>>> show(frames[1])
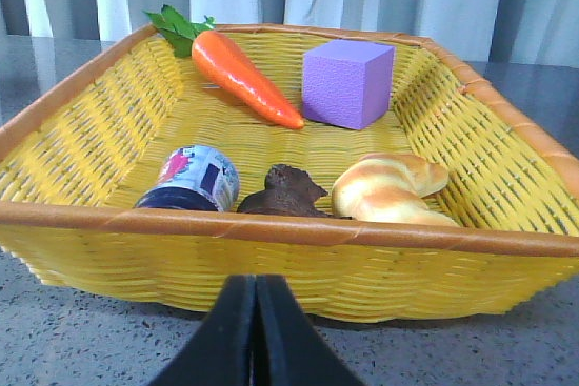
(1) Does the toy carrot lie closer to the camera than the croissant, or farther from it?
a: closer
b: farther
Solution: b
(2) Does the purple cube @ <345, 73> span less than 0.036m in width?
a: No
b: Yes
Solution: a
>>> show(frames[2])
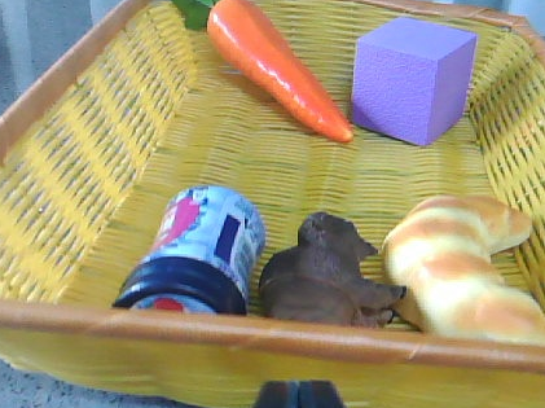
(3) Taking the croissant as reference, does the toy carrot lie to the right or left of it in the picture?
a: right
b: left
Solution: b
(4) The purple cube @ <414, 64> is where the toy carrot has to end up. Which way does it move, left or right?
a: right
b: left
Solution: a
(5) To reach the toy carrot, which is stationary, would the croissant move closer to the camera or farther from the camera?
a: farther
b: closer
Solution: a
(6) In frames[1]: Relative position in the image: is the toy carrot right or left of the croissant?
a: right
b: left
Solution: b
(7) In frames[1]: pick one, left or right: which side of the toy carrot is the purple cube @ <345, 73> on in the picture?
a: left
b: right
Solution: b
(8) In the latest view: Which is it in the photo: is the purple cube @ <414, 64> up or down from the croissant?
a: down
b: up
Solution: b
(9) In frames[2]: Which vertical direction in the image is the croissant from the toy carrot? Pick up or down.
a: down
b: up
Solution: a
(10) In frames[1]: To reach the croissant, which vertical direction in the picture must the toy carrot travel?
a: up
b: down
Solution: b
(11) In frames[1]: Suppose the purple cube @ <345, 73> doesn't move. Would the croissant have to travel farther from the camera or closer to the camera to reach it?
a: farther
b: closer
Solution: a
